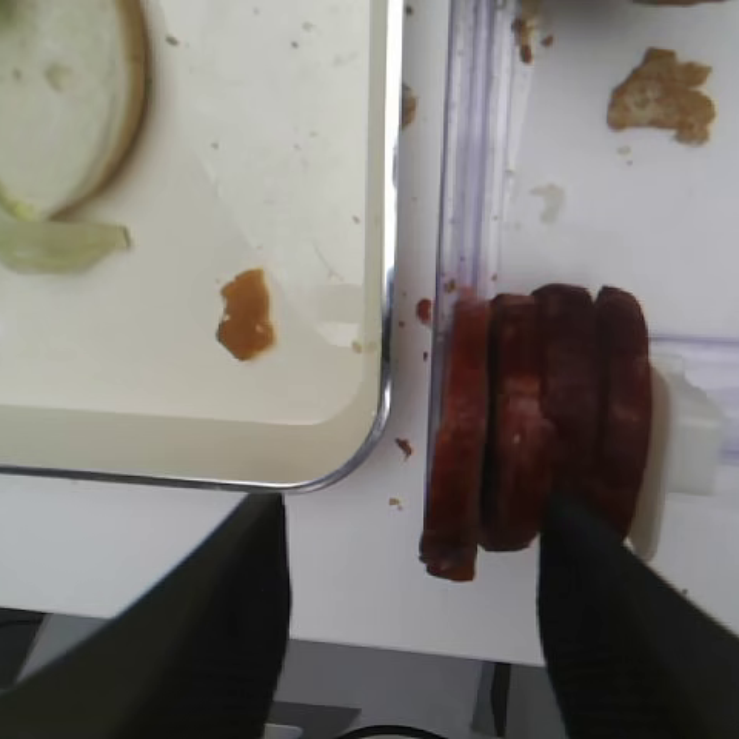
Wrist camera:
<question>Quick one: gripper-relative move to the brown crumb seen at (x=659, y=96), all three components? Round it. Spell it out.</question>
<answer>six centimetres to the right, six centimetres up and ten centimetres forward</answer>
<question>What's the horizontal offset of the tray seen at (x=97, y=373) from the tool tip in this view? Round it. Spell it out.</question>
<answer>nine centimetres to the left</answer>
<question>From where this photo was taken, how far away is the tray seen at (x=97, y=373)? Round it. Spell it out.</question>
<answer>twenty-two centimetres</answer>
